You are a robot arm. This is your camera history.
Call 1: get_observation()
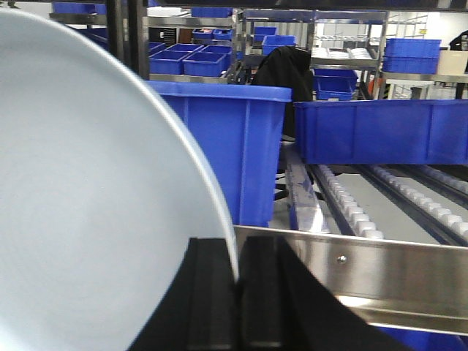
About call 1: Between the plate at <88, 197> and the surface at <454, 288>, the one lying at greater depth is the surface at <454, 288>.
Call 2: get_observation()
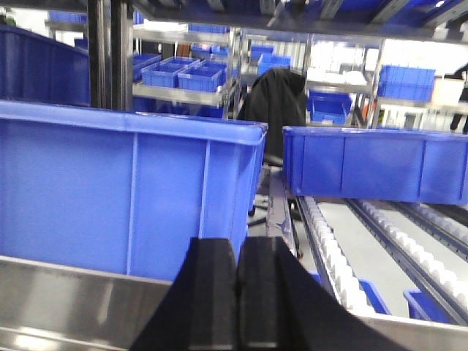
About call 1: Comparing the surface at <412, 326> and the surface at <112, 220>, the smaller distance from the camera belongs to the surface at <112, 220>.
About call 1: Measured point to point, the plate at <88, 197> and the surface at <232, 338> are 10 centimetres apart.
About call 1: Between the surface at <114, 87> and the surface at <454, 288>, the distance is 39 centimetres.
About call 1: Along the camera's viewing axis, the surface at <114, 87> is 13 centimetres out.
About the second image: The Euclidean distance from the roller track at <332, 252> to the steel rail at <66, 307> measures 36 centimetres.
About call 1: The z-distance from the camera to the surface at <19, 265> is 16 centimetres.
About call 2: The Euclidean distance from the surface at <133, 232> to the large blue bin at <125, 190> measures 4 centimetres.
